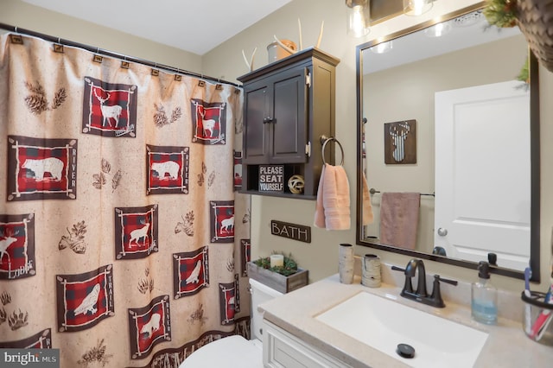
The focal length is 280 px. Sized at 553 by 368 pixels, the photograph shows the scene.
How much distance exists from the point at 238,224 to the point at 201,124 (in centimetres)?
75

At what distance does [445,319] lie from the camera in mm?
1000

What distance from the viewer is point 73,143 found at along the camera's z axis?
4.63 feet

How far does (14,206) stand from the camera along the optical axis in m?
1.27

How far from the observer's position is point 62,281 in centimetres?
140

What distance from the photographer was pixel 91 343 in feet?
4.79

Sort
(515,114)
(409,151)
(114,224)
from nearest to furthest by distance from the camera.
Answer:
(515,114)
(409,151)
(114,224)

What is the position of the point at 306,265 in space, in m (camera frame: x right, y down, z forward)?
(0.18, 0.48, 1.65)

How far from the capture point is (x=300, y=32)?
152 centimetres

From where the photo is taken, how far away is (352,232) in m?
1.43

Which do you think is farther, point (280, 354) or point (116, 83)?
point (116, 83)

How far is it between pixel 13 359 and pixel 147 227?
803 millimetres

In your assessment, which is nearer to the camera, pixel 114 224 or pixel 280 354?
pixel 280 354

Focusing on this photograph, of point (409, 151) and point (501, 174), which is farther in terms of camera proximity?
point (409, 151)

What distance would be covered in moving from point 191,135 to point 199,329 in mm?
1303

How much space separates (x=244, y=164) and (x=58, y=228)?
39.7 inches

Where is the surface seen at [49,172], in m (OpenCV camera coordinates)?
(-1.11, -0.06, 1.36)

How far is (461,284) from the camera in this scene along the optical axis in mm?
1082

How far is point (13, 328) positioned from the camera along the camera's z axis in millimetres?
1273

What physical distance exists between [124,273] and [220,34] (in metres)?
1.81

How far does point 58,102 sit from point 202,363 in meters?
1.50

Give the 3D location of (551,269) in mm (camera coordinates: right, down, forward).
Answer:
(851, 263, 859)

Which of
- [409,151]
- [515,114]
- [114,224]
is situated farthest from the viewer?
[114,224]
